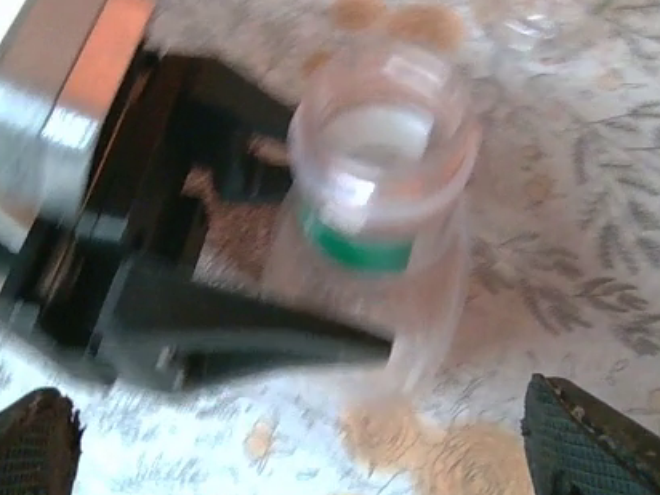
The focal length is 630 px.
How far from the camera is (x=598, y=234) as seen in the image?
0.917 feet

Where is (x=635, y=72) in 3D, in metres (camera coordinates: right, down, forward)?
(0.147, -0.085, 0.306)

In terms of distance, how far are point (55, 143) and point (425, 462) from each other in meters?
0.20

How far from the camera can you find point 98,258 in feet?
0.55

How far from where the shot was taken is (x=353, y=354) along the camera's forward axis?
0.17m

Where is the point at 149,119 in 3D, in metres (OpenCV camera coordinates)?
(-0.054, -0.038, 0.180)

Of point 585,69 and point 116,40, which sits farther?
point 585,69

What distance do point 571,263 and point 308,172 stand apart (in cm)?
17.8

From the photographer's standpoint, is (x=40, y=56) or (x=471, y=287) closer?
(x=40, y=56)

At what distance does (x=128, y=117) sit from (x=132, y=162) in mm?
17

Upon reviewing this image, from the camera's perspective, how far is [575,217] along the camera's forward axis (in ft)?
0.93

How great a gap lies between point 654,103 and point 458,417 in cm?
17.4

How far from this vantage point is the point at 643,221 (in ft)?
0.92

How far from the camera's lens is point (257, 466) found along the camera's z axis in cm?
26.2

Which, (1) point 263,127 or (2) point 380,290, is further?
(1) point 263,127

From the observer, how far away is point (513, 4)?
33.0 cm

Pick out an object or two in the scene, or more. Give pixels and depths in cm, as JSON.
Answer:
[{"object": "bottle", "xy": [378, 175], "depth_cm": 13.1}]

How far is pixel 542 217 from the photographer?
11.24 inches
